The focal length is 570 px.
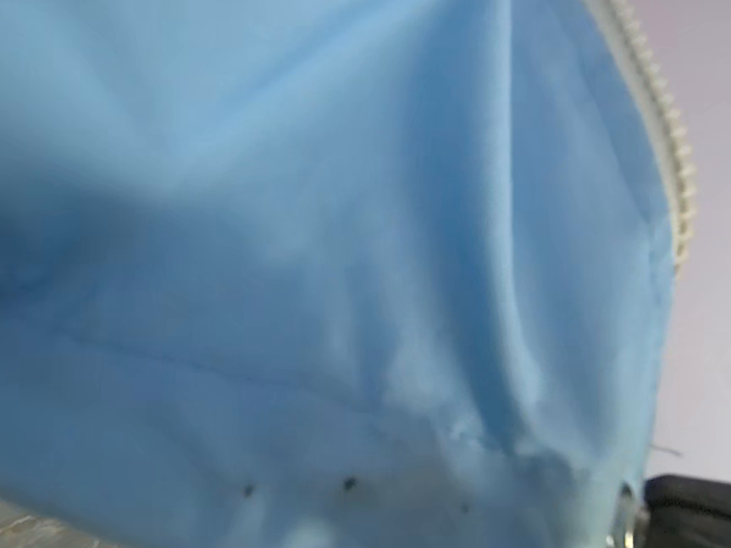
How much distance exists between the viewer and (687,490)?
10.3 centimetres

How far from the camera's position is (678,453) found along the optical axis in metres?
0.702

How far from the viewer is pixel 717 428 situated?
0.692 meters

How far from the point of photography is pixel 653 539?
10.0 centimetres

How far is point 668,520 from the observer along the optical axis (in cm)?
9.9

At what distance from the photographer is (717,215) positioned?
72.6 cm

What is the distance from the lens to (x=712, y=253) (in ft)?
2.367
